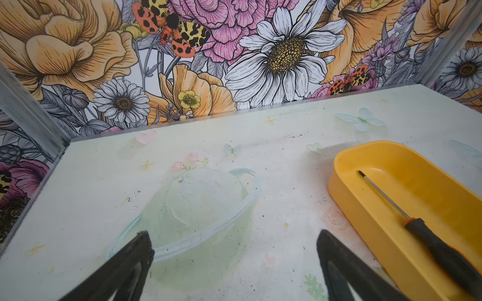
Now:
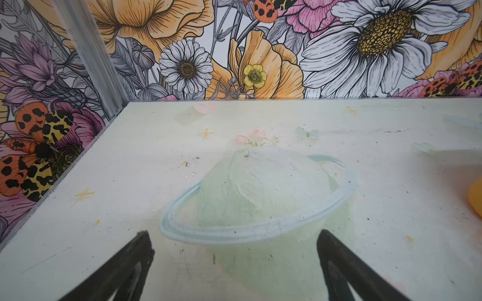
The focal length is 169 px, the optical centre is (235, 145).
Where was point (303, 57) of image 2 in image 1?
[227, 80]
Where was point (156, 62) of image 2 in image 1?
[90, 101]
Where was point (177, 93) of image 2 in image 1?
[119, 124]
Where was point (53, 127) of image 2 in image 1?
out of view
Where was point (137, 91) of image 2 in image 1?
[77, 128]
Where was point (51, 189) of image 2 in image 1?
[2, 249]
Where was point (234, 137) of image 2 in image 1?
[171, 165]
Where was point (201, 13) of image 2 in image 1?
[124, 57]
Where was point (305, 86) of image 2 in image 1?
[235, 101]
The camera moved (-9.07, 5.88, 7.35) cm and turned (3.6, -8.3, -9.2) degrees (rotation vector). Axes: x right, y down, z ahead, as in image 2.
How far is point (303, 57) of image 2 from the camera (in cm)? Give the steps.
Match in image 1: (227, 80)
Lens distortion: small, but non-square pixels can throw off triangulation
Depth ~ 39.8 cm
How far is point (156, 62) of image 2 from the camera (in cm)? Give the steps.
Match in image 1: (90, 101)
Lens distortion: small, but non-square pixels can throw off triangulation
Depth ~ 40.2 cm
